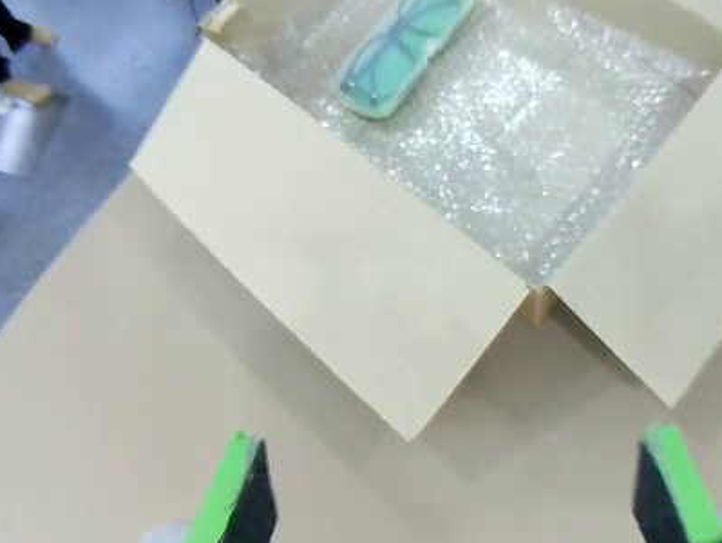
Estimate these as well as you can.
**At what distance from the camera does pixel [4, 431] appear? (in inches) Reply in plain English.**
From the viewpoint of this photo, pixel [4, 431] is 22.1 in away.

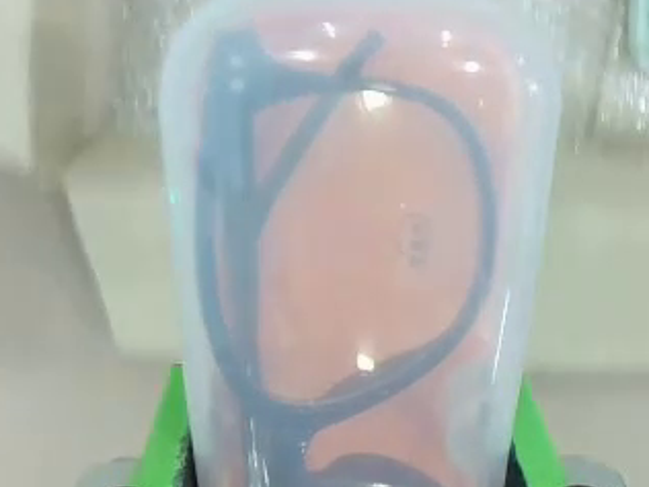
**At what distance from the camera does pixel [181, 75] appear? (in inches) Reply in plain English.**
From the viewpoint of this photo, pixel [181, 75] is 4.2 in away.

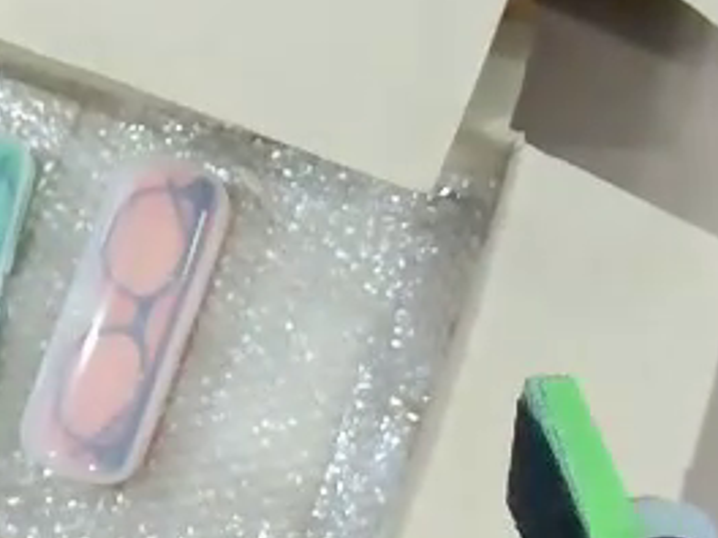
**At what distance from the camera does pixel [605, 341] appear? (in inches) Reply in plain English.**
From the viewpoint of this photo, pixel [605, 341] is 15.3 in away.

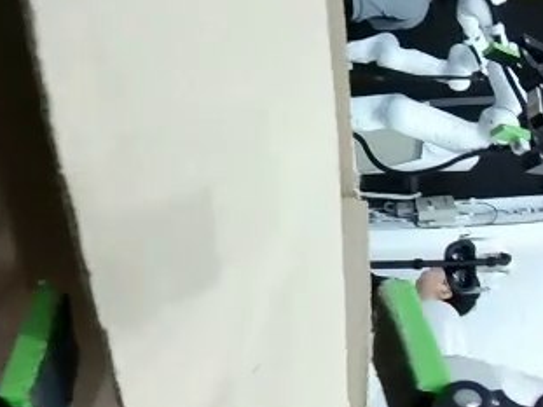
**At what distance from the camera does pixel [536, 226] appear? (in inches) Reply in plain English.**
From the viewpoint of this photo, pixel [536, 226] is 196.8 in away.

